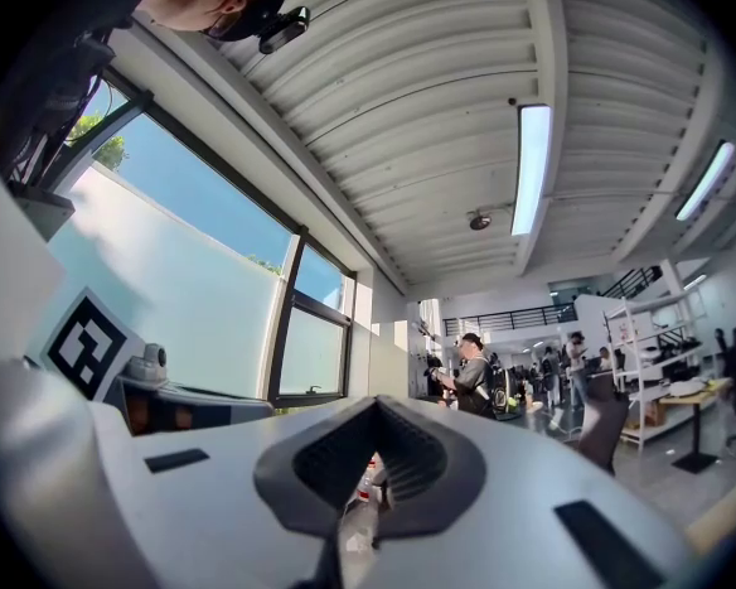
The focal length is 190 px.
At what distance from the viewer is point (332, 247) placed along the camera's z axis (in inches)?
76.92

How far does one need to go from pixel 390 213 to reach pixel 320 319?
1.259m

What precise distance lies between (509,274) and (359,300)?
2.184 metres

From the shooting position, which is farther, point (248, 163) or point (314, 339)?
point (314, 339)

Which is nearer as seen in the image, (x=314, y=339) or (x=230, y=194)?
(x=230, y=194)

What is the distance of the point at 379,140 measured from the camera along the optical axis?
1.189 m

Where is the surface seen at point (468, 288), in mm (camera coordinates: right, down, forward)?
(1495, -102, 2632)

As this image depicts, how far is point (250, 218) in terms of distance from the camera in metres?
1.287

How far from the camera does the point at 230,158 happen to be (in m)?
1.031

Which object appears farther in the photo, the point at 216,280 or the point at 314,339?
the point at 314,339

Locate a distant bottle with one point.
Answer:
[362, 478]

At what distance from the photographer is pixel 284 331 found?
1.328m

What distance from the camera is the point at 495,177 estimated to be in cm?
130.4

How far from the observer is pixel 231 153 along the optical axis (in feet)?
3.272

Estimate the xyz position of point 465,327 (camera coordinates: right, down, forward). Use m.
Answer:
(2.567, 0.856, 4.605)

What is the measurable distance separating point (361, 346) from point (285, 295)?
3.151ft

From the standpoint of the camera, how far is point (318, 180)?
135.5cm

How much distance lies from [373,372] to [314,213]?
1560mm
